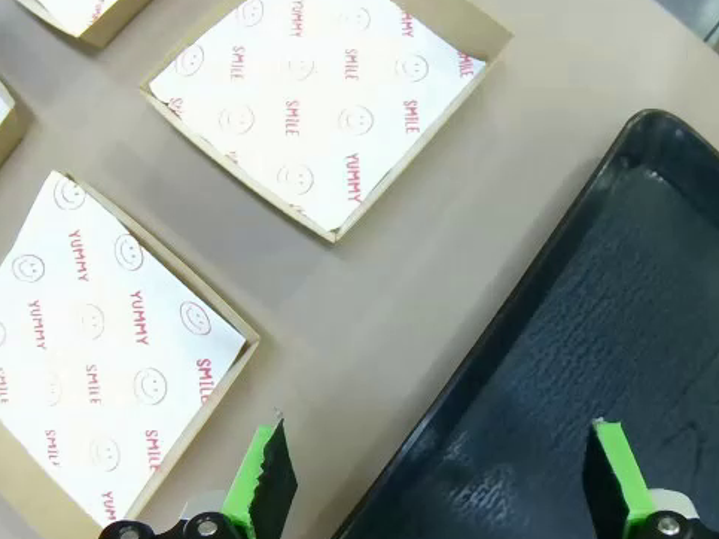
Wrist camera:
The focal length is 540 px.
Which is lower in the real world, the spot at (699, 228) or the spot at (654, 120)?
The spot at (699, 228).

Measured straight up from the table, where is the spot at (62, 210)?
0.029 m.

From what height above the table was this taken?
0.247 m.

